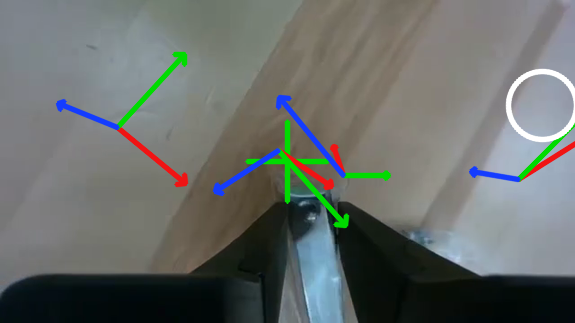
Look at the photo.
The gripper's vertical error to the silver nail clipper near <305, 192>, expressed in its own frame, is 10 mm up.
